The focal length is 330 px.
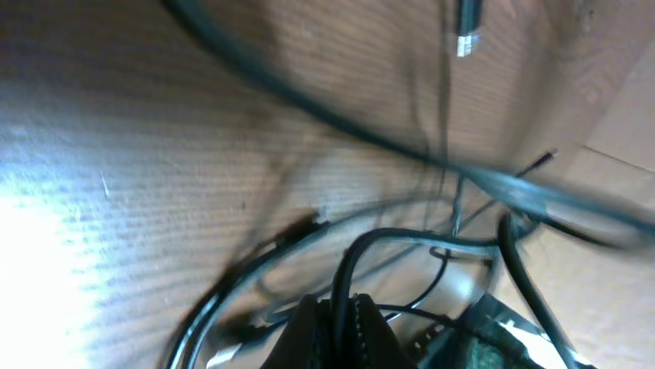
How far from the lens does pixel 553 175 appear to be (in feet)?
2.036

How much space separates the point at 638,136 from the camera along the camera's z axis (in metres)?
0.633

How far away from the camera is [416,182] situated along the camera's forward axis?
231mm

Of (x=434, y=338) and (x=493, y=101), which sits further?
(x=434, y=338)

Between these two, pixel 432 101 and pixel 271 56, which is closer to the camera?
pixel 271 56

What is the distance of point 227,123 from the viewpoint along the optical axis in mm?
110

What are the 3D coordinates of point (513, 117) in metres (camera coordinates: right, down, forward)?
(0.165, -0.062, 0.300)

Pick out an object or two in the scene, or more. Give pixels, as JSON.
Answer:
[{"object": "black cables", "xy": [341, 277]}]

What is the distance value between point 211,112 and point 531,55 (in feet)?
0.852

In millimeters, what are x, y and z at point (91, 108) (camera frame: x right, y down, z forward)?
(-60, -20, 83)

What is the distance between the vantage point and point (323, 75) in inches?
5.03

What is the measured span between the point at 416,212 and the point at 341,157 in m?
0.119

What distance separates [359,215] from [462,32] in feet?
0.379

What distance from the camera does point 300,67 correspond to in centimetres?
11.9

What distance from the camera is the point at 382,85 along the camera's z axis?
15.4 cm

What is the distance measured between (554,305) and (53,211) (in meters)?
0.894

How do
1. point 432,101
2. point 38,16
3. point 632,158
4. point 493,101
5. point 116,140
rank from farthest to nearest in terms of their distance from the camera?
point 632,158 → point 493,101 → point 432,101 → point 116,140 → point 38,16

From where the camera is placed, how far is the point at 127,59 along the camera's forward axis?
0.270 feet
